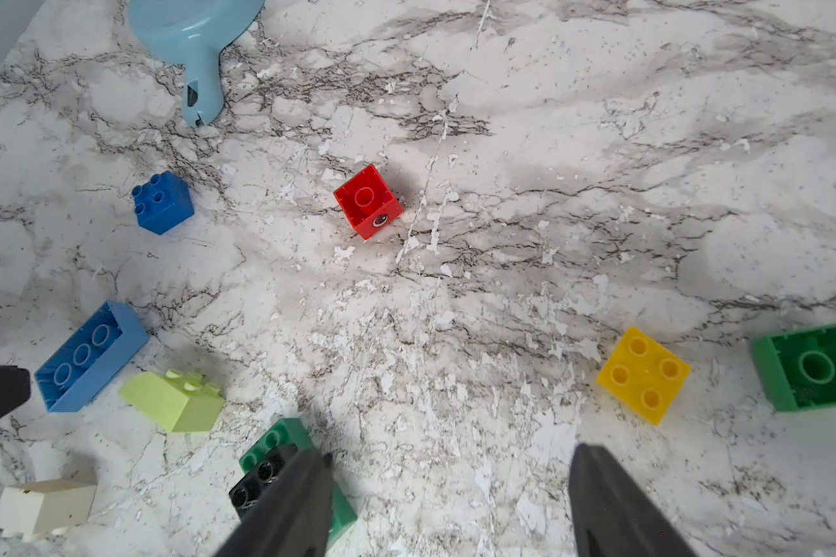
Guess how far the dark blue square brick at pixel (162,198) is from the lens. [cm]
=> From the lens, the dark blue square brick at pixel (162,198) is about 31.2 centimetres away.
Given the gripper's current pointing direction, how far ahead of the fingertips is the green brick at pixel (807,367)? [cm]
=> To be level with the green brick at pixel (807,367), the gripper must still advance 9.2 centimetres.
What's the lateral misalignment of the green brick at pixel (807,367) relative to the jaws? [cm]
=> The left/right gap between the gripper fingers and the green brick at pixel (807,367) measures 16.9 centimetres right.
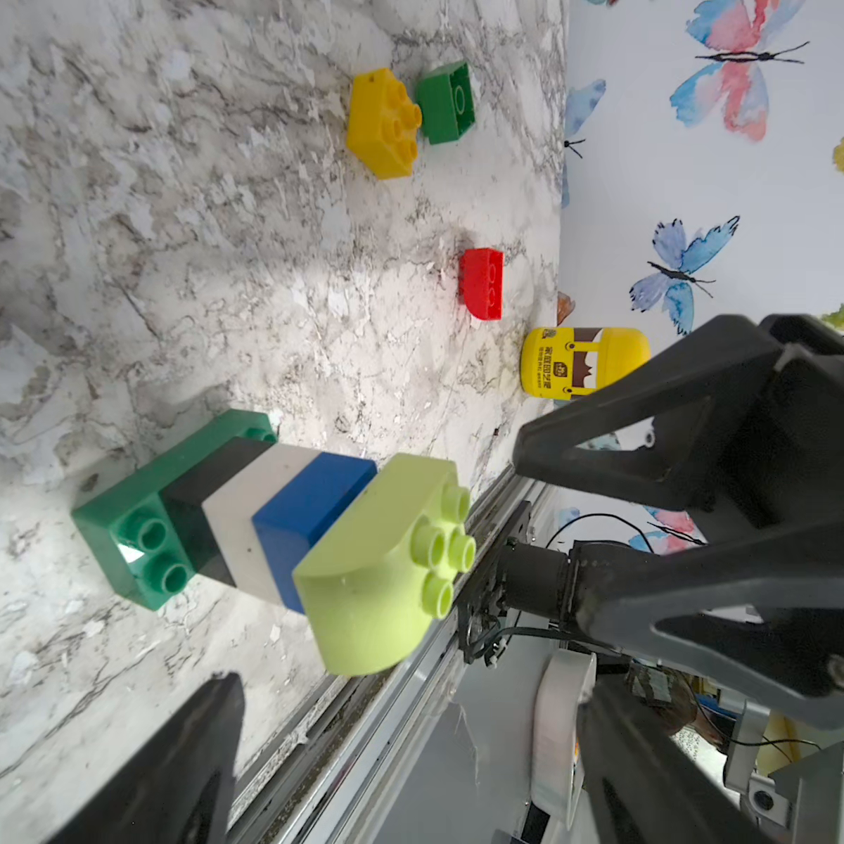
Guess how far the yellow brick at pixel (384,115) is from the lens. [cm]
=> From the lens, the yellow brick at pixel (384,115) is about 21.7 centimetres away.
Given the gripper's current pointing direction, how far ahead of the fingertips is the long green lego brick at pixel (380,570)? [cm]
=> To be level with the long green lego brick at pixel (380,570), the gripper must still advance 1.3 centimetres.
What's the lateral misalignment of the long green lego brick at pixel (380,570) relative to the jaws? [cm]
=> The left/right gap between the gripper fingers and the long green lego brick at pixel (380,570) measures 0.6 centimetres left.
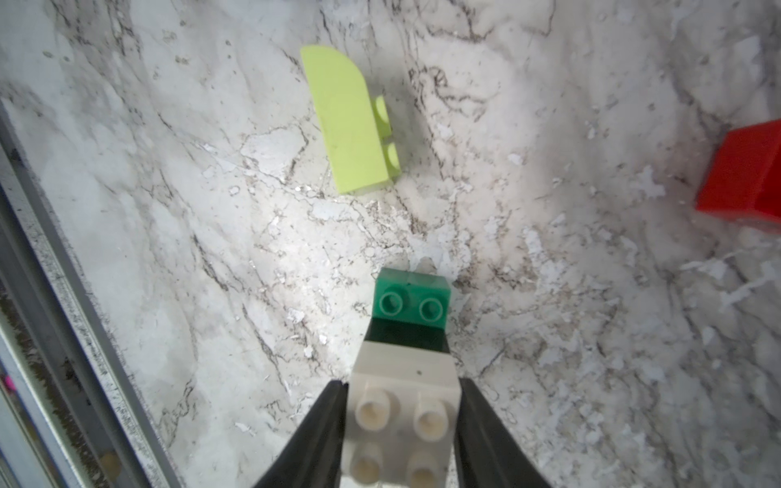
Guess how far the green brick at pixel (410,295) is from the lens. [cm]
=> From the lens, the green brick at pixel (410,295) is about 11.2 centimetres away.
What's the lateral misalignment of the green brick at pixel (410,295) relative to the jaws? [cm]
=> The left/right gap between the gripper fingers and the green brick at pixel (410,295) measures 0.7 centimetres right.
